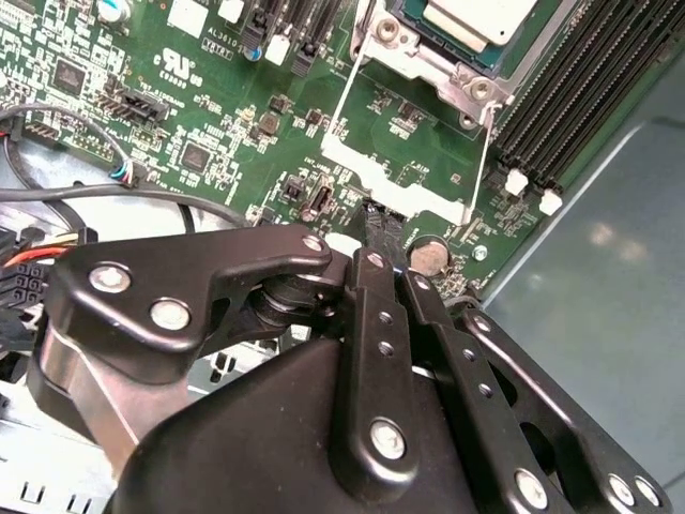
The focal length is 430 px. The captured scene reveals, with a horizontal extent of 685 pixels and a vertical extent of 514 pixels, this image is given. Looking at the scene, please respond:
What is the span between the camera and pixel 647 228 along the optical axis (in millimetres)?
160

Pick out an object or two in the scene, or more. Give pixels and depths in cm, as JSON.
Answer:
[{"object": "pale square cpu", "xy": [477, 16], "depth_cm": 16.2}, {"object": "green motherboard", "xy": [214, 106], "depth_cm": 18.2}]

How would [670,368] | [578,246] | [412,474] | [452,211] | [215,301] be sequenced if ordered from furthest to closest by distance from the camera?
[452,211]
[578,246]
[670,368]
[215,301]
[412,474]

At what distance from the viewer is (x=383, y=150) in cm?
19.3

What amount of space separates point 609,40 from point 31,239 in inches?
11.24

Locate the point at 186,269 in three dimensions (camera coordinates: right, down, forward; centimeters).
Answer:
(-3.0, 0.3, 8.3)

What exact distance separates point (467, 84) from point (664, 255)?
0.098 metres

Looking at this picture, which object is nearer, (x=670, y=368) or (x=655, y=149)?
(x=670, y=368)

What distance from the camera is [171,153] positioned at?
0.191m

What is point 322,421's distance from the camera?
70 mm

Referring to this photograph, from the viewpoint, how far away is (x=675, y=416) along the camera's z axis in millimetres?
125

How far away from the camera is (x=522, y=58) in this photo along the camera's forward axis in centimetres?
17.5

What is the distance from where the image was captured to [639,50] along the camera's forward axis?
17.5cm

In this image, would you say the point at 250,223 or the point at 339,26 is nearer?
the point at 339,26

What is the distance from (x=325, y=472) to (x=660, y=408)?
123 mm

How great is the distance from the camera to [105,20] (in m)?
0.164

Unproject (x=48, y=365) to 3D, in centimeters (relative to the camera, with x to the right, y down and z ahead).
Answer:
(-5.0, 1.9, 7.1)

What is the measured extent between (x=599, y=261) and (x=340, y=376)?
144mm
